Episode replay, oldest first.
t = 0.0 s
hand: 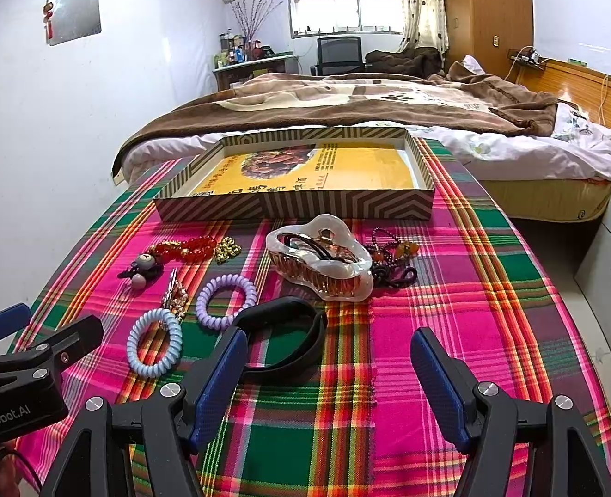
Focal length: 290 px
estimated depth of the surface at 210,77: 222.9 centimeters
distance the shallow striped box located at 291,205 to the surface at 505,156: 67.7 centimeters
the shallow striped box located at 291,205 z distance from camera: 28.7 centimeters
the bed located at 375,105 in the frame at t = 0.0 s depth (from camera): 92.0 centimeters
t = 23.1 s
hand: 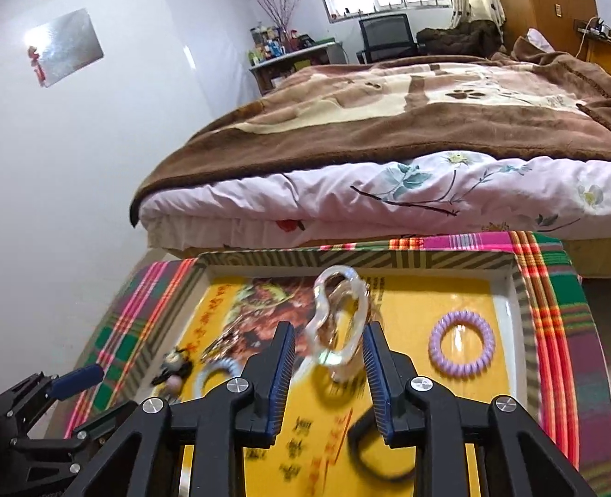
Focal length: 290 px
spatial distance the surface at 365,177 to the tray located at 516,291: 36.7 centimeters
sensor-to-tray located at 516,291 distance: 17.2 centimeters
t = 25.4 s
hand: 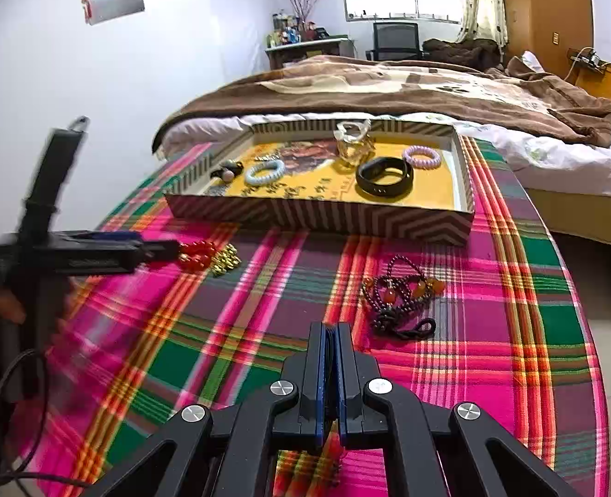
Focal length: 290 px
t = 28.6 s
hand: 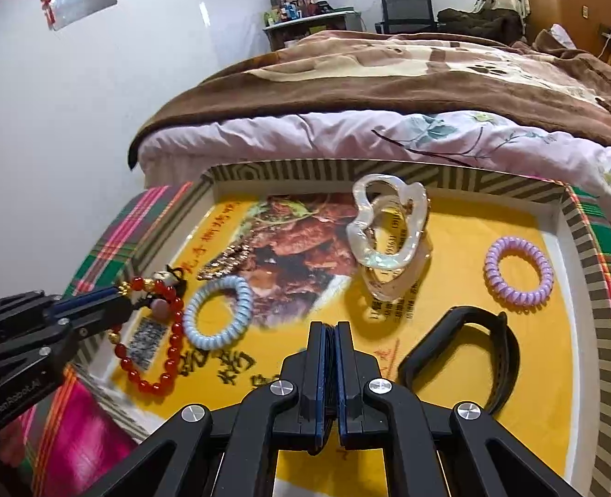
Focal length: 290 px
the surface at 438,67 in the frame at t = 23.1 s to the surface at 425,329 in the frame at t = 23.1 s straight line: 156.2 centimeters
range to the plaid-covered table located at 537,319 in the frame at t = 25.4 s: 14.5 centimeters
